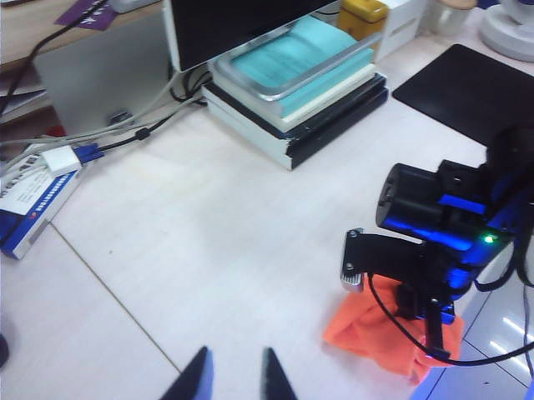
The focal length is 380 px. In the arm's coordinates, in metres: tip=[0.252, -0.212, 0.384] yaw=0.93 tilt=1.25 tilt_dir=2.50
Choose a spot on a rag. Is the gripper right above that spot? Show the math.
Rag: at (367, 333)
Spot straight below the gripper: below the picture
Offset right in the picture: about 0.116 m
Offset up in the picture: about 0.147 m
Picture right, in the arm's axes = (cos(yaw), sin(yaw)) = (cos(0.93), sin(0.93)) = (0.598, 0.802)
Picture up, in the arm's axes = (-sin(yaw), cos(yaw)) = (-0.802, 0.598)
Move = offset right * picture right + offset up * picture up = 0.116 * (0.598, 0.802) + 0.147 * (-0.802, 0.598) = (-0.049, 0.181) m
Goal = tip + move = (0.252, -0.212) + (-0.049, 0.181) = (0.203, -0.031) m
Length of the move = sqrt((-0.049)^2 + 0.181^2) = 0.188 m
Lined up (within 0.02 m)? 0.188 >= 0.02, so no
